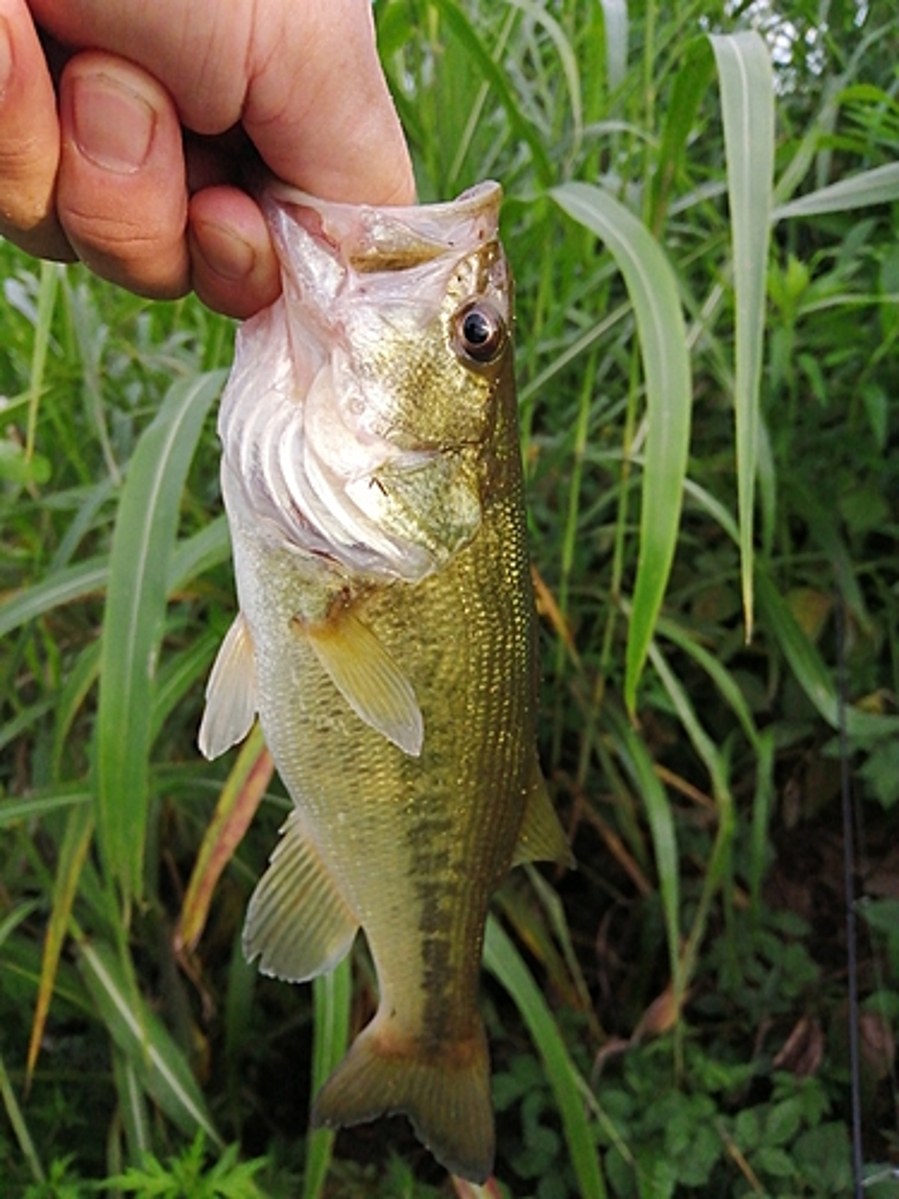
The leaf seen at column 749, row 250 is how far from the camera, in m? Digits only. 0.426
